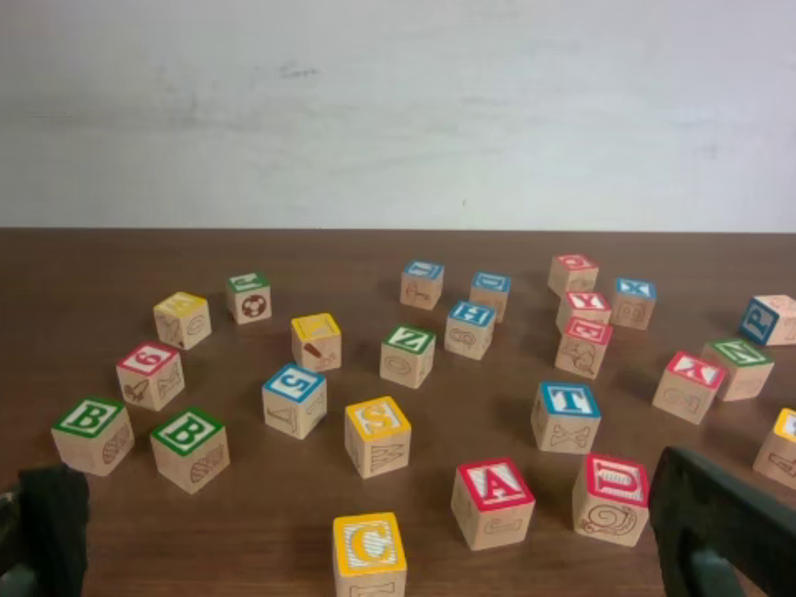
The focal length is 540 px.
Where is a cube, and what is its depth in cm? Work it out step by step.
Pixel: (493, 503)
Endpoints: (486, 461), (499, 544)
Apparent span = √((499 − 486)² + (544 − 461)²) = 84 px
Real span ≈ 4.1 cm
Distance = focal length × real span / apparent span = 540 × 4.1 / 84 = 26.4 cm
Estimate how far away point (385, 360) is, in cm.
38.0
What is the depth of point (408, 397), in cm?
37.1
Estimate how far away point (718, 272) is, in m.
0.544
